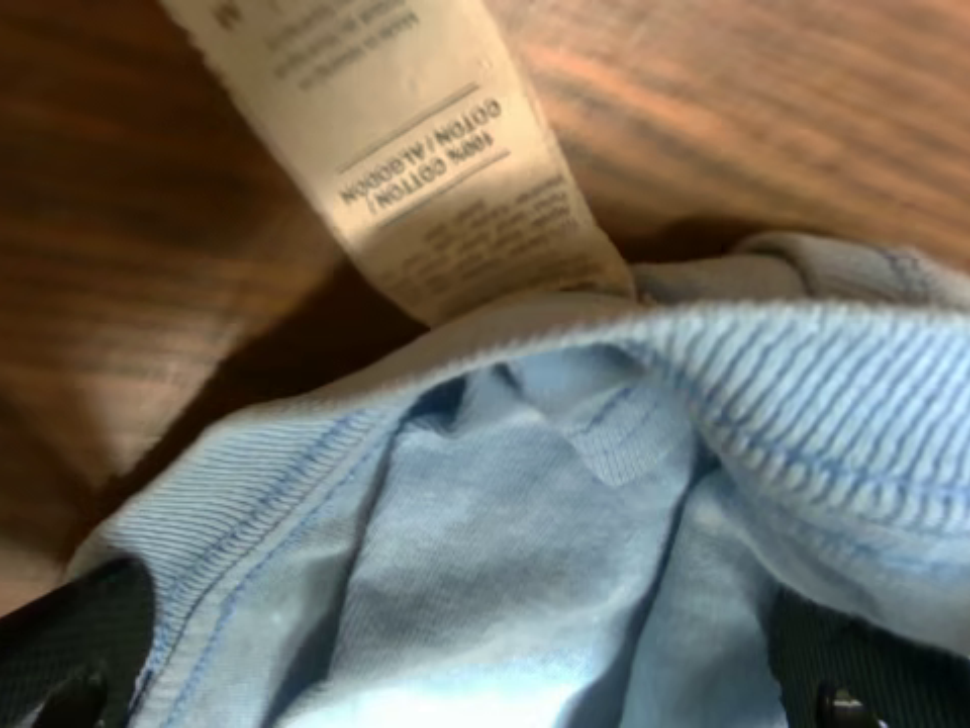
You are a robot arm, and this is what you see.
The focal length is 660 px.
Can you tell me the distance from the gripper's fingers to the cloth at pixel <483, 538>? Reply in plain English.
10 millimeters in a straight line.
